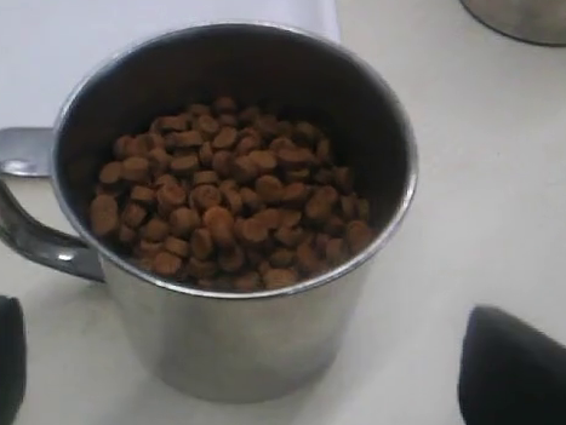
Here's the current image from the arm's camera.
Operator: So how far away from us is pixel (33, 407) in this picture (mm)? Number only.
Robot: 175
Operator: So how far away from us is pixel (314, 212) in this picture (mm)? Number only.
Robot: 156
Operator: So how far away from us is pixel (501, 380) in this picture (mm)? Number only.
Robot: 105
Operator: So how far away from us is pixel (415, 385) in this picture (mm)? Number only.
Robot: 184
